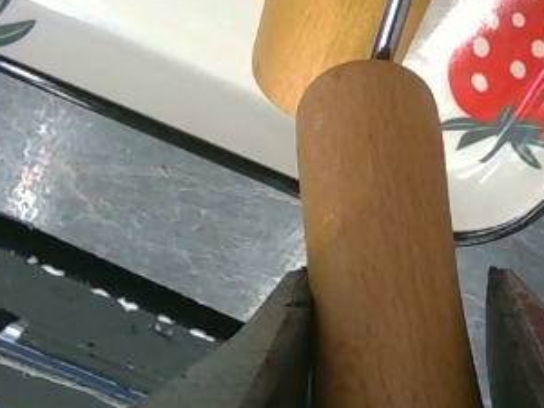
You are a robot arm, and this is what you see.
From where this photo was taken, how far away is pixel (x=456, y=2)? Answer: Pixel (x=456, y=2) appears at a camera distance of 22.4cm.
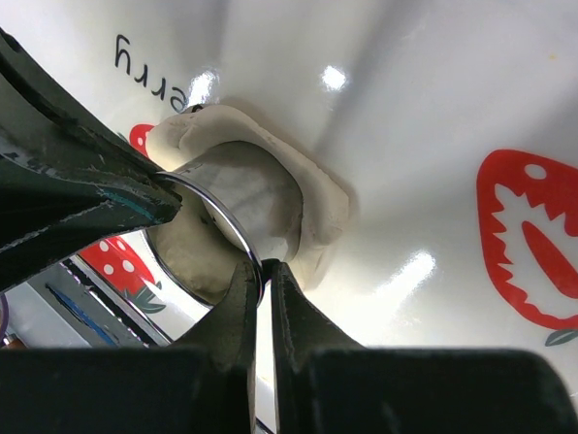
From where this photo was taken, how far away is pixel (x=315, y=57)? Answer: Pixel (x=315, y=57) appears at a camera distance of 11.8cm.
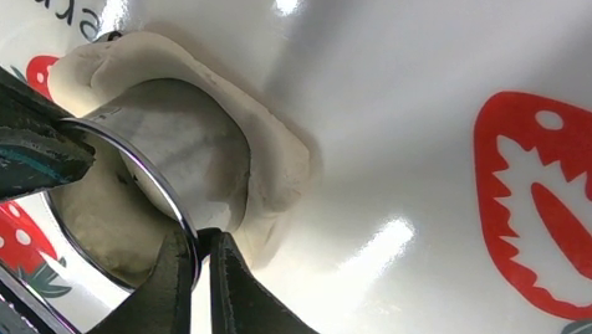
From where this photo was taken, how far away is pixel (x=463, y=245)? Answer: Pixel (x=463, y=245) appears at a camera distance of 13.4cm.
